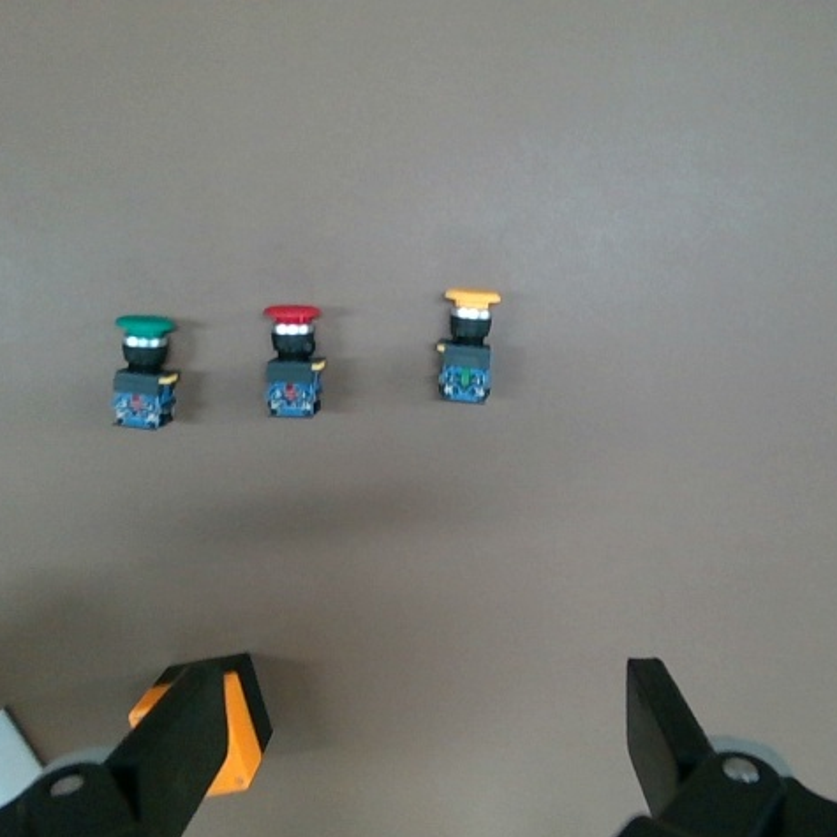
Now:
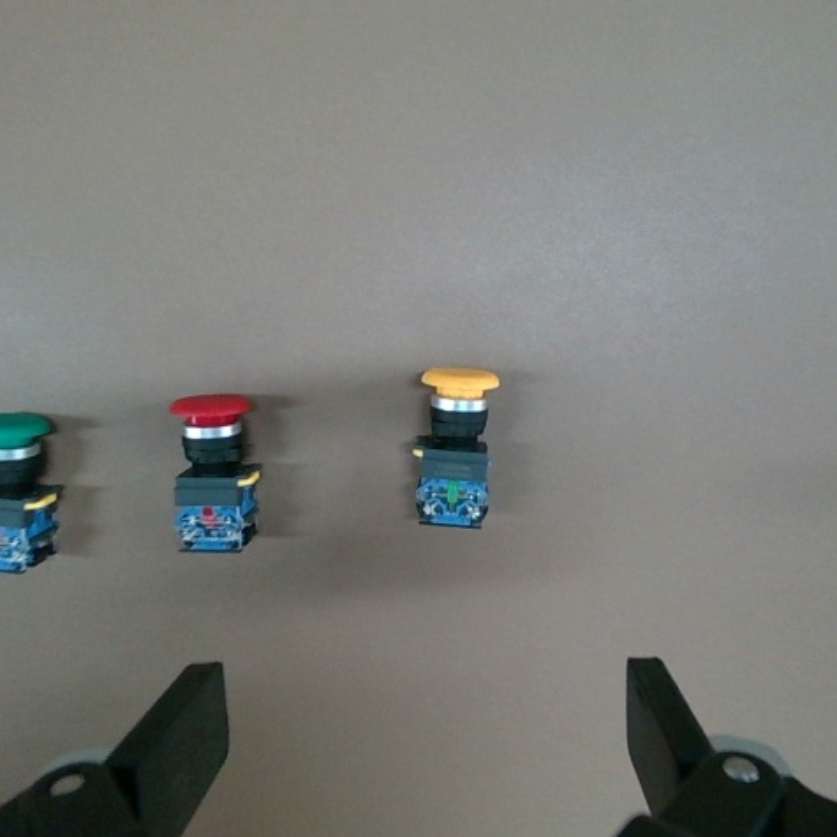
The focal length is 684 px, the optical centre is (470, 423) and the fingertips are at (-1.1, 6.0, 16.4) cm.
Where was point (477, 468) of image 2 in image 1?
[483, 359]
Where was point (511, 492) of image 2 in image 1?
[508, 382]
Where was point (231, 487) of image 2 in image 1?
[307, 369]
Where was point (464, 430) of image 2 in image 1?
[474, 332]
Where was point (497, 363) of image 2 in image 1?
[500, 287]
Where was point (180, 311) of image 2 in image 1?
[269, 242]
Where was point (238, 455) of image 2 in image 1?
[311, 348]
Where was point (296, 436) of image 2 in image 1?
[352, 337]
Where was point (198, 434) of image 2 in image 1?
[283, 331]
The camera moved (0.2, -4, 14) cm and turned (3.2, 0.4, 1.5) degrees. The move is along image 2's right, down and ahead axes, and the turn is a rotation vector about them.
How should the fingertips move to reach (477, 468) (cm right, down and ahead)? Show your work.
In image 1: (483, 359)
Lens distortion: small
With the camera's turn undone = (483, 359) rotated by (-3.2, -0.4, -1.5) degrees = (477, 397)
Shift in y = 397 - 468 = -71 px
Pixels from centre = 397 - 423 = -26 px
Depth = (focal length · move down - pixels from centre · move ahead) / shift = (684 · (-4) - (-26) · 14) / (-71) = (-2736 - (-364)) / (-71) = -2372 / (-71) = 33.4 cm
Right of the camera = (x - centre x) · depth / focal length = (477 - 470) · 33.4 / 684 = 0.3 cm
Down from the camera = (y - centre y) · depth / focal length = (468 - 423) · 33.4 / 684 = 2.2 cm
Offset = (right, down, depth) - fingertips = (0.3, 2.2, 33.4) - (-1.1, 6.0, 16.4) = (1.4, -3.8, 17.0) cm
Between the fingers? no
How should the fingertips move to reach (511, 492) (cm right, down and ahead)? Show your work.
In image 1: (508, 382)
Lens distortion: small
With the camera's turn undone = (508, 382) rotated by (-3.2, -0.4, -1.5) degrees = (503, 419)
Shift in y = 419 - 492 = -73 px
Pixels from centre = 419 - 423 = -4 px
Depth = (focal length · move down - pixels from centre · move ahead) / shift = (684 · (-4) - (-4) · 14) / (-73) = (-2736 - (-56)) / (-73) = -2680 / (-73) = 36.7 cm
Right of the camera = (x - centre x) · depth / focal length = (511 - 470) · 36.7 / 684 = 2.2 cm
Down from the camera = (y - centre y) · depth / focal length = (492 - 423) · 36.7 / 684 = 3.7 cm
Offset = (right, down, depth) - fingertips = (2.2, 3.7, 36.7) - (-1.1, 6.0, 16.4) = (3.3, -2.3, 20.3) cm
Between the fingers? no
